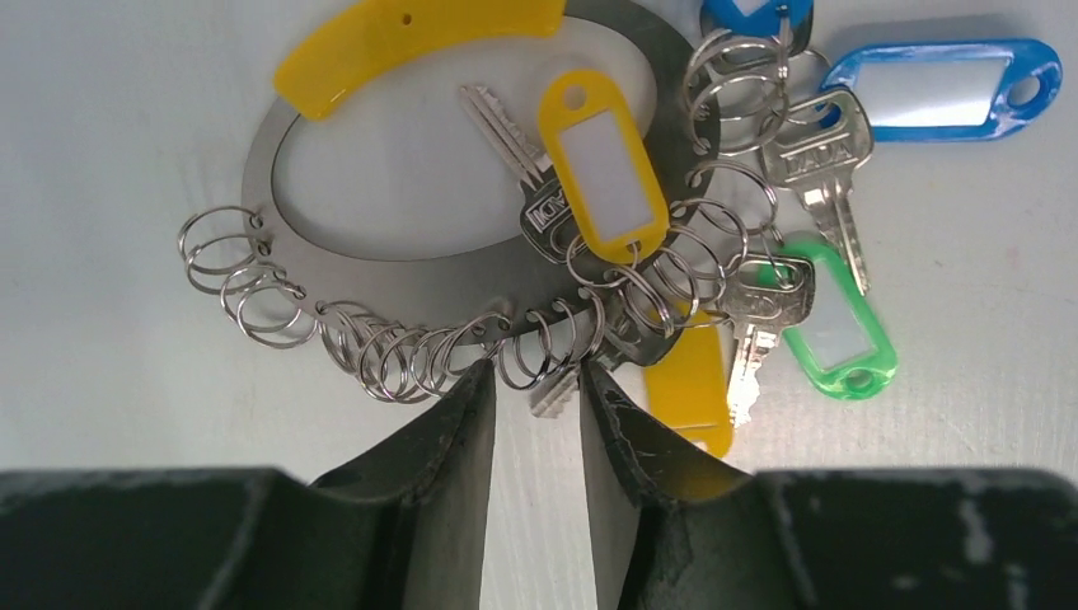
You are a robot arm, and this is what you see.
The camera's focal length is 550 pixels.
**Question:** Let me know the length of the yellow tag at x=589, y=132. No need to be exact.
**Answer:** about 5 centimetres

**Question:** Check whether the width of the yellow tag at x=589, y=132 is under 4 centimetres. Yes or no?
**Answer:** yes

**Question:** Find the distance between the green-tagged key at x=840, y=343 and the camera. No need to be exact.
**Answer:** about 14 centimetres

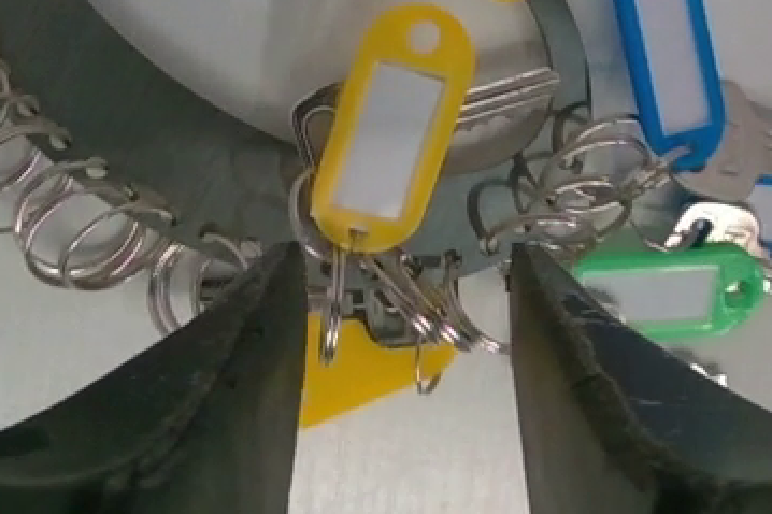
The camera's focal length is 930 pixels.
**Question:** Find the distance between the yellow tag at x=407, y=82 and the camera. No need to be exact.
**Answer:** about 17 centimetres

